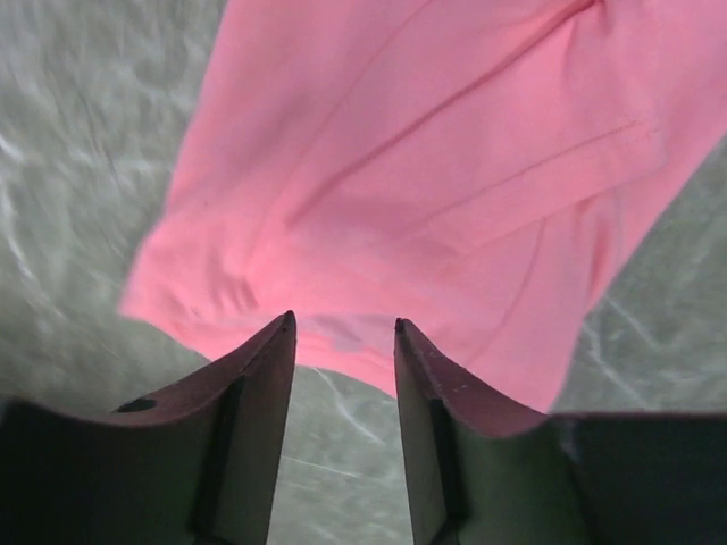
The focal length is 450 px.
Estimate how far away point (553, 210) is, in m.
0.225
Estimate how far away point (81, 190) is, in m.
0.216
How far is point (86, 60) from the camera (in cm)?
19.2
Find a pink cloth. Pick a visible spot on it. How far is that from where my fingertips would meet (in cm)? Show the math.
Where the fingertips would meet: pixel (344, 328), depth ≈ 14.9 cm
Pink cloth: pixel (452, 165), depth ≈ 21.5 cm
Ahead = object depth - fingertip depth = 21.5 - 14.9 = 6.6 cm
Right of the fingertips ≈ 5.0 cm
Down from the fingertips ≈ -7.1 cm
Straight-line distance = √(ahead² + right² + down²) = √(6.6² + 5.0² + (-7.1)²) = 10.9 cm
